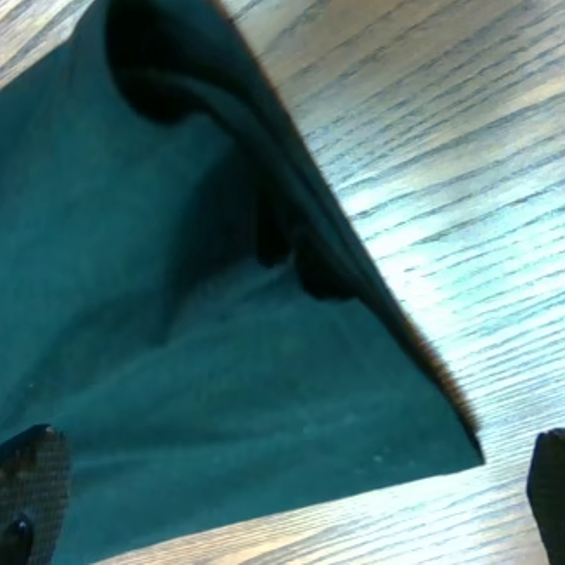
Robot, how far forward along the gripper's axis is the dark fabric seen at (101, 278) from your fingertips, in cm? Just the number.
8.9
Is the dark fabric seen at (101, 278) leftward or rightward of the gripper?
left
